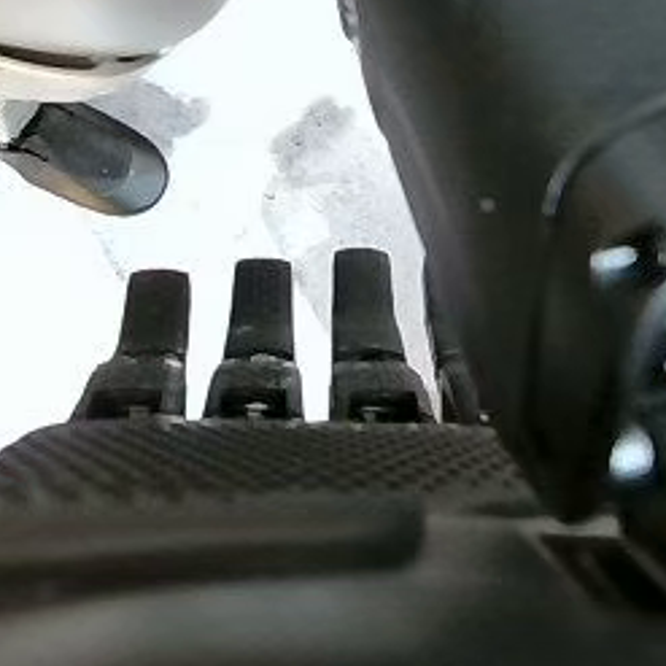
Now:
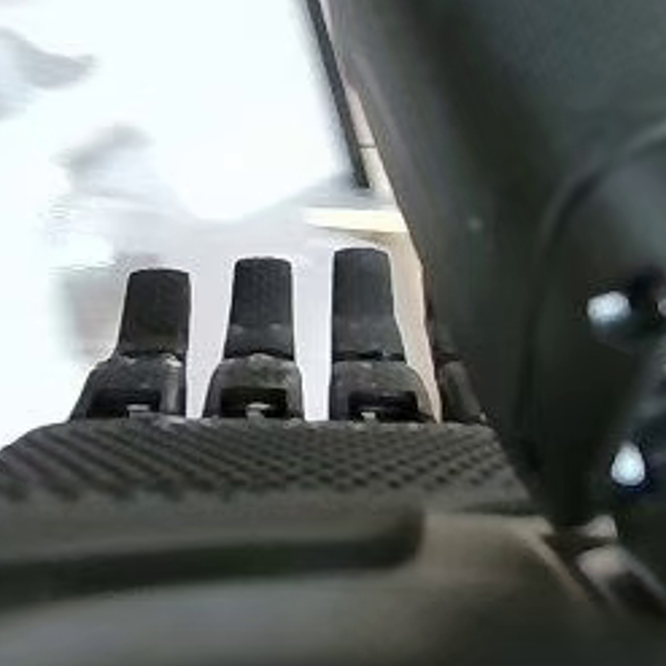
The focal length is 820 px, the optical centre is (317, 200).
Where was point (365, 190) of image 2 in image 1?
hidden
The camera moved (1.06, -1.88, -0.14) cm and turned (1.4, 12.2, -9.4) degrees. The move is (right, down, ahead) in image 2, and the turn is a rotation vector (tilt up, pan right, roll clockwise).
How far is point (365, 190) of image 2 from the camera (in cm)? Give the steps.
In image 1: hidden, so can't triangulate
Depth ≈ 69.2 cm
